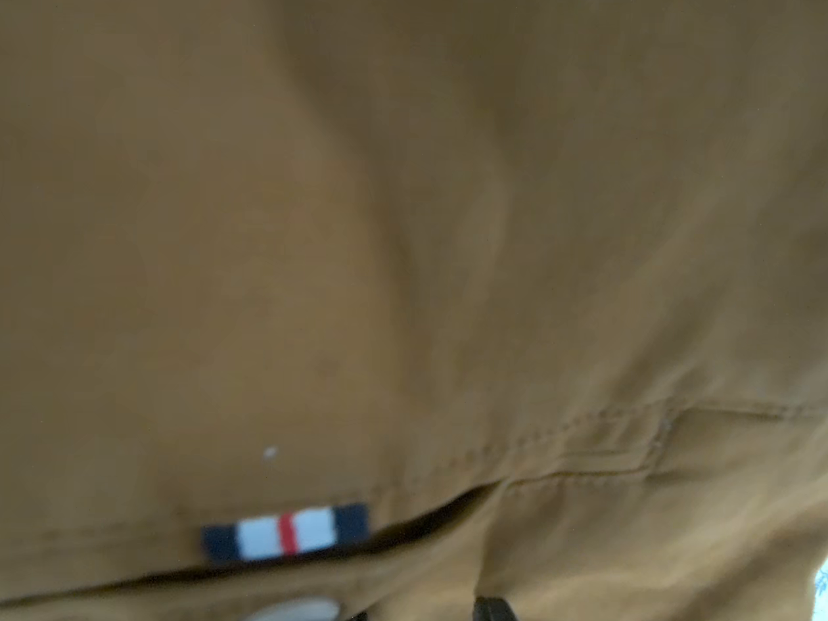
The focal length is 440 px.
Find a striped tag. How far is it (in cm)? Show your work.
Pixel: (315, 528)
Edges: (204, 548), (368, 521)
Apparent span = sqrt((368 - 204)^2 + (548 - 521)^2) = 166 px
Actual span ≈ 2.8 cm
Distance from the camera = focal length * actual span / apparent span = 440 * 2.8 / 166 = 7.4 cm
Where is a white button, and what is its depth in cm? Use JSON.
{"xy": [302, 618], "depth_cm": 8.5}
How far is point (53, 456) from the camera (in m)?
0.06
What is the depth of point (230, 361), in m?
0.07
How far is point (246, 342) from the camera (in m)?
0.06
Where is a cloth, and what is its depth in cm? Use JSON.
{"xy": [223, 248], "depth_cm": 5.8}
